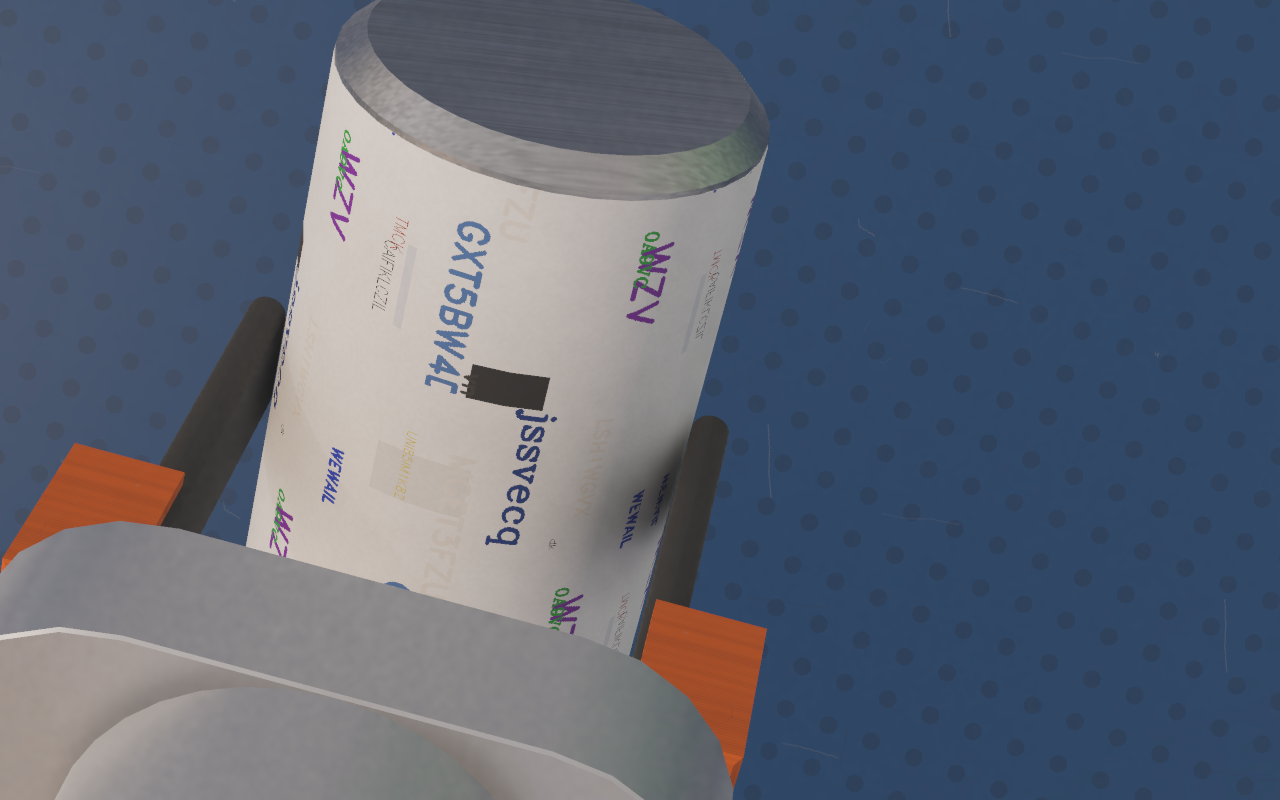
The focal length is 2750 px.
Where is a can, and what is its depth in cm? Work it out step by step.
Pixel: (507, 303)
Edges: (300, 238), (711, 350)
Apparent size = √((711 − 300)² + (350 − 238)²) = 426 px
Actual size ≈ 6.4 cm
Depth = focal length × actual size ÷ apparent size = 2750 × 6.4 ÷ 426 = 41.3 cm
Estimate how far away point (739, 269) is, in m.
1.33
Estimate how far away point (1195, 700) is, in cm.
134.8
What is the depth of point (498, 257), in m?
0.39
